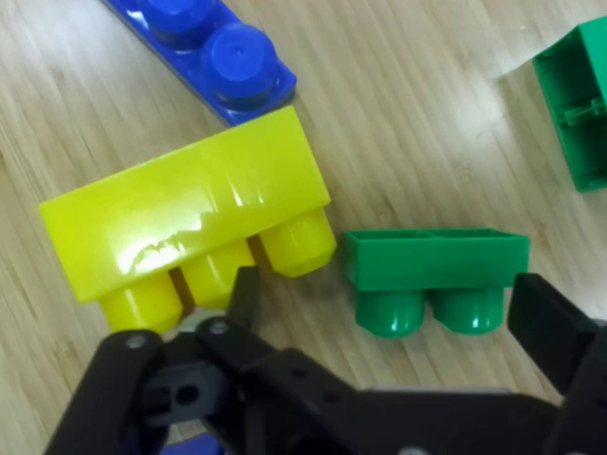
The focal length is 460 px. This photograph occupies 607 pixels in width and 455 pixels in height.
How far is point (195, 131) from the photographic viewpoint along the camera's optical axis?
0.635 ft

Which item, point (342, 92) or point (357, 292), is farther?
point (342, 92)

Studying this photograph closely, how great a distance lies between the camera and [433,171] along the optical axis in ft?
0.655

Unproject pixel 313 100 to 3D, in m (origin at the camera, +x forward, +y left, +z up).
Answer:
(0.197, -0.004, 0.054)

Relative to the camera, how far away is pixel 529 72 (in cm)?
20.4

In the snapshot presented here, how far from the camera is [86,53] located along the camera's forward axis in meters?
0.191

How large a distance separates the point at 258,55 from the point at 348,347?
0.120 metres

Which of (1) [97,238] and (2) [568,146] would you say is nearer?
(1) [97,238]

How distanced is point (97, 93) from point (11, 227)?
65 millimetres

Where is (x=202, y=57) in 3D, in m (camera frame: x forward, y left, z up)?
(0.160, 0.035, 0.058)

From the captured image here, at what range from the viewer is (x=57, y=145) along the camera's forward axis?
0.190 metres

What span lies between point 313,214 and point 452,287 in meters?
0.059

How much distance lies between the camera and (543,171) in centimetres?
20.3

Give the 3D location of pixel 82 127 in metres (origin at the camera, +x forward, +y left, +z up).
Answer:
(0.191, 0.090, 0.041)

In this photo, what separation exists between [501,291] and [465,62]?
0.099m

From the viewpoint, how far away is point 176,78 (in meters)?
0.193

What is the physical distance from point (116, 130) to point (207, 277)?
0.076 metres

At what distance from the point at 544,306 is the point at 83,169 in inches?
6.96

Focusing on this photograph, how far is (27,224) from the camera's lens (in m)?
0.189

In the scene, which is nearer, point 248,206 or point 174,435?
point 248,206

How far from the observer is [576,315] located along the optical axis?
5.04 inches
